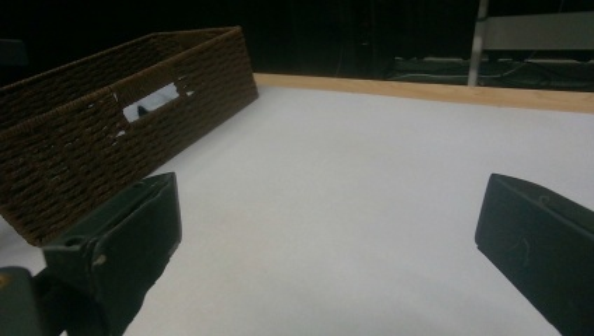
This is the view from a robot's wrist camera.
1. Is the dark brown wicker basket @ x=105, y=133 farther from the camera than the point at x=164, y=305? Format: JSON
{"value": true}
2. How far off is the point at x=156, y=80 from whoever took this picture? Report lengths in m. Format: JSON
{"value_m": 0.387}
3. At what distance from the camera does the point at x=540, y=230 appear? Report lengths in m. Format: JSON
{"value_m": 0.065}
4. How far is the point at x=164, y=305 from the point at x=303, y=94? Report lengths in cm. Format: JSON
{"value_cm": 38.3}
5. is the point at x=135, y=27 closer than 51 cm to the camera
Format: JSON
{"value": false}
